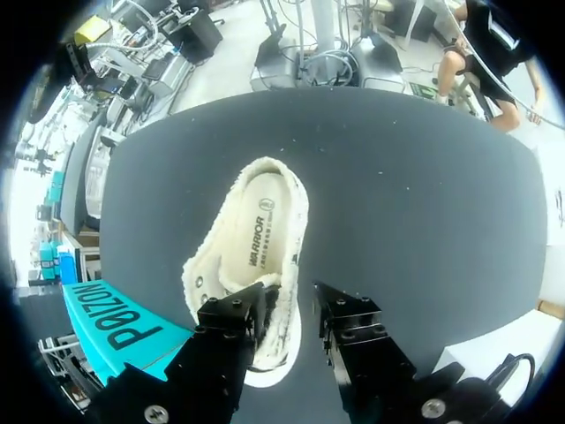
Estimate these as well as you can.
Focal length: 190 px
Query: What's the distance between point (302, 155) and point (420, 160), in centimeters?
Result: 15.0 centimeters
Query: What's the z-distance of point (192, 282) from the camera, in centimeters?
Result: 11.7 centimeters
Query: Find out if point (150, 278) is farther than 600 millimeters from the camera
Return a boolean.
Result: false
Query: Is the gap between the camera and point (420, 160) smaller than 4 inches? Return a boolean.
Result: false
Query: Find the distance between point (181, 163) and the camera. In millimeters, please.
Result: 253 millimeters
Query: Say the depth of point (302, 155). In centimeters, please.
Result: 21.2 centimeters
